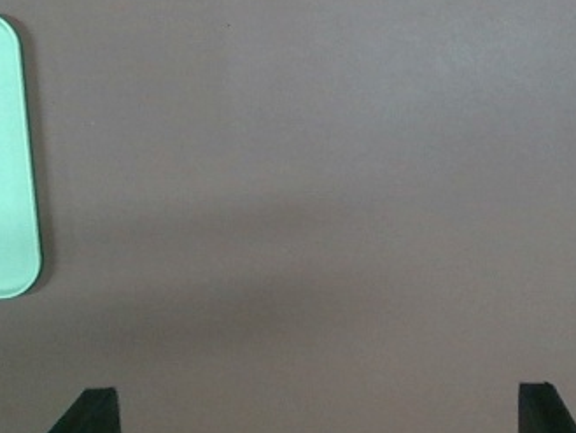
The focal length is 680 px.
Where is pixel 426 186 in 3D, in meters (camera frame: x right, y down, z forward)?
(0.129, -0.028, 0.623)

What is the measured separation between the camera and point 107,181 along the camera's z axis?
25.70 inches

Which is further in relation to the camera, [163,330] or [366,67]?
[163,330]

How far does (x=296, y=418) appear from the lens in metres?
0.669

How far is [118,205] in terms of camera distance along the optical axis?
0.655 metres

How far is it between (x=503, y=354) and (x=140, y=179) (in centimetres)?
37.9

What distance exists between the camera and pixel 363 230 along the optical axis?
63.5cm

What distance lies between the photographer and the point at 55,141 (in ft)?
2.139

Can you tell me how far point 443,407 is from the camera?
2.143ft

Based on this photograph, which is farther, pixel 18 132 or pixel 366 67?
pixel 18 132

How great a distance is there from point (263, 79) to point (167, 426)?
0.342m

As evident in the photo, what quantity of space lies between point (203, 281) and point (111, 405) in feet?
1.652

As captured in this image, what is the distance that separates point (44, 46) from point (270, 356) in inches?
14.05

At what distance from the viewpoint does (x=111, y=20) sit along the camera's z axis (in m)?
0.629

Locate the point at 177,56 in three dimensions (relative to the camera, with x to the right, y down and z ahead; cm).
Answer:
(-10.0, -14.8, 62.8)

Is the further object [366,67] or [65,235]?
[65,235]

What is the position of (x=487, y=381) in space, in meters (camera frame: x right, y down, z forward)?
(0.191, 0.156, 0.645)

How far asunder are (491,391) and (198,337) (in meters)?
0.282

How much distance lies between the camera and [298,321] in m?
0.655

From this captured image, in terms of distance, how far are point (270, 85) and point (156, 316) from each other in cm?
24.3

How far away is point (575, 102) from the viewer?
59.6 centimetres
